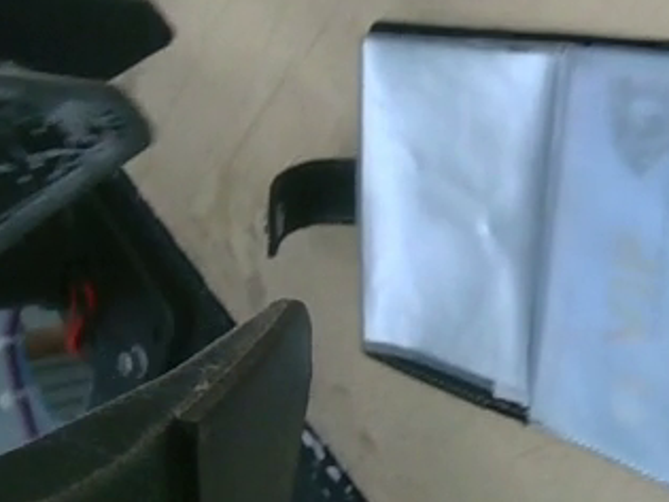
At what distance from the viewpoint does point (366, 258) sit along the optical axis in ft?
0.91

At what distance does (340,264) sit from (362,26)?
7.7cm

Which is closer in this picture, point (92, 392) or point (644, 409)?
point (644, 409)

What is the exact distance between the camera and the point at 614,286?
209 millimetres

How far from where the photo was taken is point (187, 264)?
38.6 centimetres

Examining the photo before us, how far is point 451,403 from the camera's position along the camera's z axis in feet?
0.90

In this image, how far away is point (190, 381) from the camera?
11.2cm

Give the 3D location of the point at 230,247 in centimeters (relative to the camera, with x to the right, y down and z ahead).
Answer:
(-3.7, -0.1, 36.1)

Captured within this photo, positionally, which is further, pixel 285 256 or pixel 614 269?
pixel 285 256

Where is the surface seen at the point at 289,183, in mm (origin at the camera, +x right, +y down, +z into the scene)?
(-12, -21, 288)

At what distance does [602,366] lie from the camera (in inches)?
8.44

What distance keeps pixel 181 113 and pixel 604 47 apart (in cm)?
20.7

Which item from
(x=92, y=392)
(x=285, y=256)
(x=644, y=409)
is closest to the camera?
(x=644, y=409)

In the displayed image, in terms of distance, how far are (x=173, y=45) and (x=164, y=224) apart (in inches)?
2.87

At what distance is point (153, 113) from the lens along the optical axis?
395 millimetres

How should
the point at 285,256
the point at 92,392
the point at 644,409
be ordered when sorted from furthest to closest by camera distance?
the point at 92,392, the point at 285,256, the point at 644,409

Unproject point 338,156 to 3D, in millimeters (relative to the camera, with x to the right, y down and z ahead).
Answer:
(2, -31, 304)

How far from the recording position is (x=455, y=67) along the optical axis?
24.5 centimetres

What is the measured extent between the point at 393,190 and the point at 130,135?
0.10 meters

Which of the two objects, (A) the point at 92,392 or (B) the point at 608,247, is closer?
(B) the point at 608,247

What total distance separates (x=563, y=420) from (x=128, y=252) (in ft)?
0.76

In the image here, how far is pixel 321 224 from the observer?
315mm

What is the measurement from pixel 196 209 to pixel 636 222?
0.21 meters
